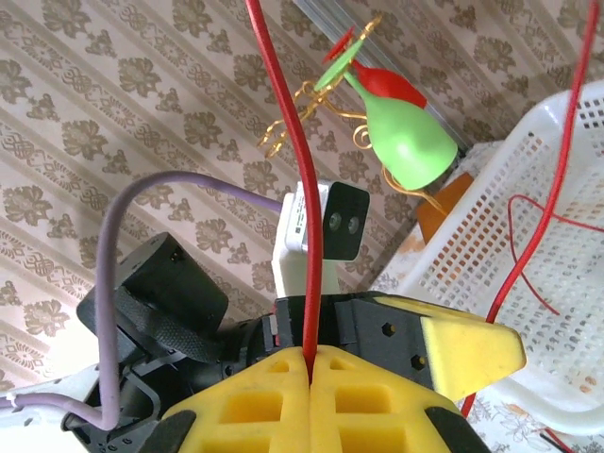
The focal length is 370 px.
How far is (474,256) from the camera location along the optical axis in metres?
0.467

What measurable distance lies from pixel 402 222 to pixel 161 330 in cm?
67.9

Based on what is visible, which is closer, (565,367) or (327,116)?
(565,367)

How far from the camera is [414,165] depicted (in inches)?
16.69

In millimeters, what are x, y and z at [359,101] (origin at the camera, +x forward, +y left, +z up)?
(750, -111, 254)

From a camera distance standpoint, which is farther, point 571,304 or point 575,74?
point 575,74

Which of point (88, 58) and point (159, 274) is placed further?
point (88, 58)

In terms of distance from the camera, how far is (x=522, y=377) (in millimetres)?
376

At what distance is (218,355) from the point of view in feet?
0.716

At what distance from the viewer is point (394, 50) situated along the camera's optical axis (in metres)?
0.692

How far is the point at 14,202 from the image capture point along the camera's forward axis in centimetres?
59.5

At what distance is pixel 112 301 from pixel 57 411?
12.9 centimetres

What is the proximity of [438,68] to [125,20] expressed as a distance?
1.791 feet

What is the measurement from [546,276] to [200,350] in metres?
0.405

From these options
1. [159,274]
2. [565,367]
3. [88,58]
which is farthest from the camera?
[88,58]

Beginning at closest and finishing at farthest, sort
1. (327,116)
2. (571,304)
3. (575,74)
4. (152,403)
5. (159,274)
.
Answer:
1. (159,274)
2. (152,403)
3. (571,304)
4. (575,74)
5. (327,116)

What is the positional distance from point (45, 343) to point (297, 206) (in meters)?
0.651

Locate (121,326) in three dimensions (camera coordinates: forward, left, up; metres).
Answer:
(0.200, 0.101, -0.055)

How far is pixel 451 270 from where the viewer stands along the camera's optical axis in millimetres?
463

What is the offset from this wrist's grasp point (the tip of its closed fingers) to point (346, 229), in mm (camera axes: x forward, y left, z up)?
(113, -22, 34)

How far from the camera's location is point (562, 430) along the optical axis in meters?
0.235

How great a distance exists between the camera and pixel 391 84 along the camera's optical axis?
57.4 centimetres

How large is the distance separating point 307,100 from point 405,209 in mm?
312

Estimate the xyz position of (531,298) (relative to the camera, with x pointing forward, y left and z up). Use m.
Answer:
(0.422, -0.263, -0.084)

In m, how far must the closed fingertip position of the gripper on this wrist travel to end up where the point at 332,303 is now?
0.091

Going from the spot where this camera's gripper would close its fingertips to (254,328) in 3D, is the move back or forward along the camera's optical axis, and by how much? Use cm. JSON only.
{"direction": "forward", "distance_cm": 12.5}

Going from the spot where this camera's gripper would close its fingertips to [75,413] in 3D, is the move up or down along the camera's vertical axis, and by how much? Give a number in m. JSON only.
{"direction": "down", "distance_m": 0.088}
